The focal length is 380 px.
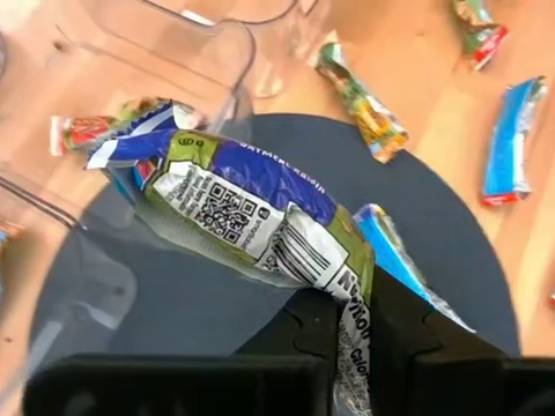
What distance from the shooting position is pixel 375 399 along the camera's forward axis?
0.07 m

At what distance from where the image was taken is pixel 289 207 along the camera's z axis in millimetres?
83

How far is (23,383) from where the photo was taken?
292 millimetres

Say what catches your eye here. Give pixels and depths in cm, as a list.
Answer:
- held granola bar [250, 214]: 8.1 cm

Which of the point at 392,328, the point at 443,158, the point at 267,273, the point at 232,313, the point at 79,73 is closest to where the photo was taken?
the point at 392,328

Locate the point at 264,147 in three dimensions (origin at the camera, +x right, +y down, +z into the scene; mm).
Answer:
(-12, -56, 350)

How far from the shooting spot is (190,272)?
31.6 cm

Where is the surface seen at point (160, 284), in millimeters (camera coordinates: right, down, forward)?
(-97, 64, 313)

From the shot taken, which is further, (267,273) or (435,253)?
(435,253)

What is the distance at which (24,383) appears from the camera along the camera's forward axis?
0.29 meters

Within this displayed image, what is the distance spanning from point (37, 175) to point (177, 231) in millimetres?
327

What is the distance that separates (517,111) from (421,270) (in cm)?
16.9

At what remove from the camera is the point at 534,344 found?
0.29m

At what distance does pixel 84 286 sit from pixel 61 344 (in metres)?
0.05

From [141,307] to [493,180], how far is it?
318 millimetres

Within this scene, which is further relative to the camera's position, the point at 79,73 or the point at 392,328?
the point at 79,73

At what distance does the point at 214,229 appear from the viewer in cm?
8.3

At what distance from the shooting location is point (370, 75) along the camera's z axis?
0.37 meters
